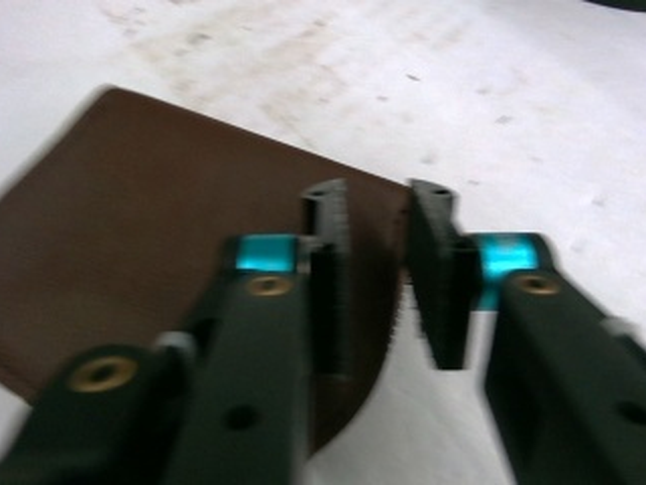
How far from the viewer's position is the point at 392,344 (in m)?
0.112

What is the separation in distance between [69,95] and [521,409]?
0.190 meters

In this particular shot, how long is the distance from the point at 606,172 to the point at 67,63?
0.209 metres

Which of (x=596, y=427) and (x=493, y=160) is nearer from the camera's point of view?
(x=596, y=427)

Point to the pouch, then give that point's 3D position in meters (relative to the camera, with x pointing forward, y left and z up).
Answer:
(136, 233), at (0.135, 0.056, 0.003)

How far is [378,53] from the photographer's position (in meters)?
0.170

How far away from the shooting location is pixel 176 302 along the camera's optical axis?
0.397ft

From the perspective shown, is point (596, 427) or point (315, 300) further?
point (315, 300)

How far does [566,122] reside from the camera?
0.149 metres

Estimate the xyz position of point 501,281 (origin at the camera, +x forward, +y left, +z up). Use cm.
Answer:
(7.5, -3.1, -0.7)

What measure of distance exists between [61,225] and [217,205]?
48 mm

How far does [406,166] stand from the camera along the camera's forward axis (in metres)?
0.147

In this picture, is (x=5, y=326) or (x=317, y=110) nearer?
(x=5, y=326)

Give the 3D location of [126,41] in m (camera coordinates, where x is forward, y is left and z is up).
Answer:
(0.187, 0.082, 0.085)

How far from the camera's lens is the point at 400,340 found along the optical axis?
0.369 feet

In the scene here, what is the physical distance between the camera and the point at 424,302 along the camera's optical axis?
9.7 cm

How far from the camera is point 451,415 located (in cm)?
11.3

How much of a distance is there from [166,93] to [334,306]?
12.8 centimetres
